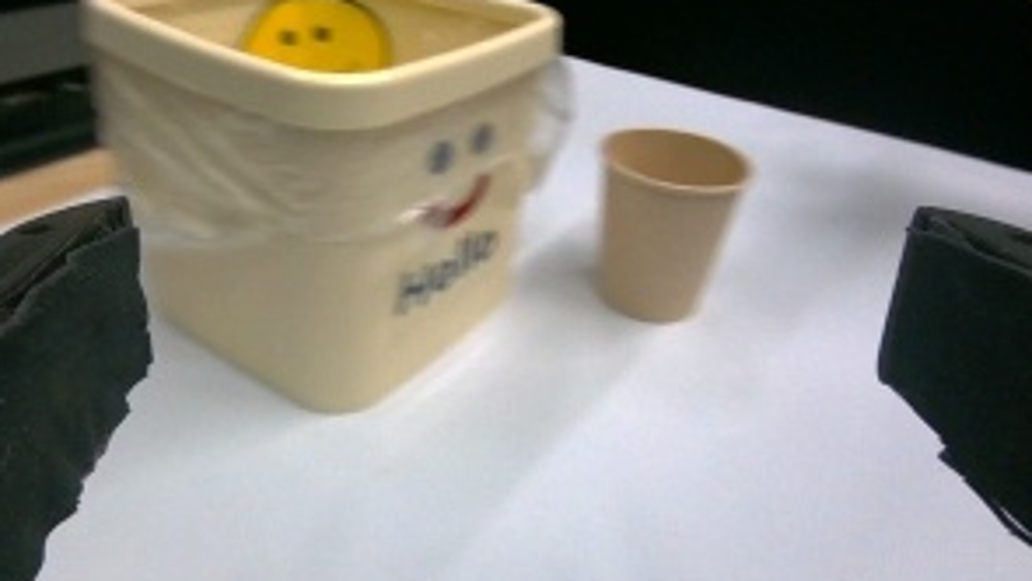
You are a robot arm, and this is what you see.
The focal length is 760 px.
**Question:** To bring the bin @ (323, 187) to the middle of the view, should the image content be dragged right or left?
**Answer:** right

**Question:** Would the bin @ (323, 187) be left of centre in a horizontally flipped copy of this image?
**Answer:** no

